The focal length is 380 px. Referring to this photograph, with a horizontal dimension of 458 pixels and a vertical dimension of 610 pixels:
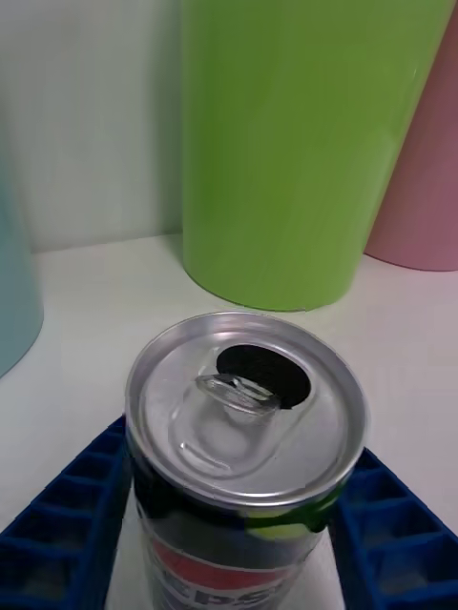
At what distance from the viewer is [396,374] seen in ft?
0.785

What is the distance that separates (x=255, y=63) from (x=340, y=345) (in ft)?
0.583

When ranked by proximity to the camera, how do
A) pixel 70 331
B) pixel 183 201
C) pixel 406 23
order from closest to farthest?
pixel 406 23, pixel 70 331, pixel 183 201

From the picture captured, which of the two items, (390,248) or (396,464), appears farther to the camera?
(390,248)

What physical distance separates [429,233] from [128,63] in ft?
0.923

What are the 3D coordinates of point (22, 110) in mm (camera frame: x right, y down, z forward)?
(-143, -137, 259)

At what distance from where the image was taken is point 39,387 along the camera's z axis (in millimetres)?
206

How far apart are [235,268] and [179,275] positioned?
0.060 meters

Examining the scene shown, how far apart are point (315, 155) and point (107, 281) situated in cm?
17.7

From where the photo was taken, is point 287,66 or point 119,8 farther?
point 119,8

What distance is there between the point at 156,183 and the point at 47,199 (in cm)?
9.0

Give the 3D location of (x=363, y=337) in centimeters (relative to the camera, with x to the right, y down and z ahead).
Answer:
(9.6, 2.2, 26.7)

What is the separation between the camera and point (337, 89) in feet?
0.632

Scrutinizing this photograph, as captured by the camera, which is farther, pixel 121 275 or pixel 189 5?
pixel 121 275

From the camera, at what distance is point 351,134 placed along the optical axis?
210 mm

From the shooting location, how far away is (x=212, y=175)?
0.788ft

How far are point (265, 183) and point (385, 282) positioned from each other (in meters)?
0.166

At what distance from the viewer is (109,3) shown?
9.65 inches

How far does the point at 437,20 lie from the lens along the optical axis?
19.0cm

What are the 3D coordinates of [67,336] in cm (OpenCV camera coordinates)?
(-10.3, 1.9, 23.9)

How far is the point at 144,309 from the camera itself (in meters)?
0.269

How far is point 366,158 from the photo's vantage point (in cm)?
22.4

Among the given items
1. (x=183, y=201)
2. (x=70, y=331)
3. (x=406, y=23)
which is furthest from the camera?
(x=183, y=201)
